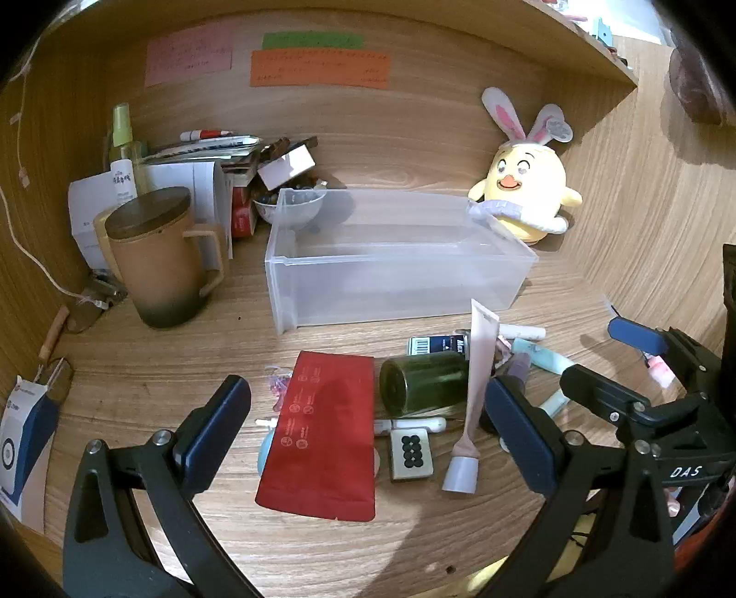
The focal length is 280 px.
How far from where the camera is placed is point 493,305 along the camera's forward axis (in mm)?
286

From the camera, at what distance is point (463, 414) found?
0.194 meters

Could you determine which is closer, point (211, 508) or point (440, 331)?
point (211, 508)

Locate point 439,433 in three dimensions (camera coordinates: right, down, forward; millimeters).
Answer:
(52, 98, 182)

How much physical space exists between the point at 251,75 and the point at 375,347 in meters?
0.406

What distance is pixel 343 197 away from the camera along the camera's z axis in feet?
1.080

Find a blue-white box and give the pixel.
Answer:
(23, 442)

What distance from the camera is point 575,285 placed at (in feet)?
1.175

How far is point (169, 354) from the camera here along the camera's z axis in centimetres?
20.6

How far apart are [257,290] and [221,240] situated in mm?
85

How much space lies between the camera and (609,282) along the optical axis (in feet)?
1.079

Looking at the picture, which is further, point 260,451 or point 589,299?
point 589,299

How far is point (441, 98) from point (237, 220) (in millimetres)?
372

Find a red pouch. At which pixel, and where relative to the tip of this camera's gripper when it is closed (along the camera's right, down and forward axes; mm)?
(322,437), offset (-23, 39, 4)

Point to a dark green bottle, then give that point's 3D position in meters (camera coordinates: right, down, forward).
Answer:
(423,382), at (0.035, 0.053, 0.169)

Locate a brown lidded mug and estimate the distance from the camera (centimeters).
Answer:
[159, 258], 18.4 centimeters

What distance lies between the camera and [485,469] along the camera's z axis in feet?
0.519

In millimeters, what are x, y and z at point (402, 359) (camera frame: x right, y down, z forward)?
(23, 41, 180)

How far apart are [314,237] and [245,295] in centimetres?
12.5

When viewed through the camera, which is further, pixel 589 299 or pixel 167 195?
pixel 589 299

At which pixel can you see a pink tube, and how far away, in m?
(474,396), 0.166 m

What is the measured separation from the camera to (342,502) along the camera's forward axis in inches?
3.96

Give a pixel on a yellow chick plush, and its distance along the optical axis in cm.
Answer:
(525,184), 36.1 cm
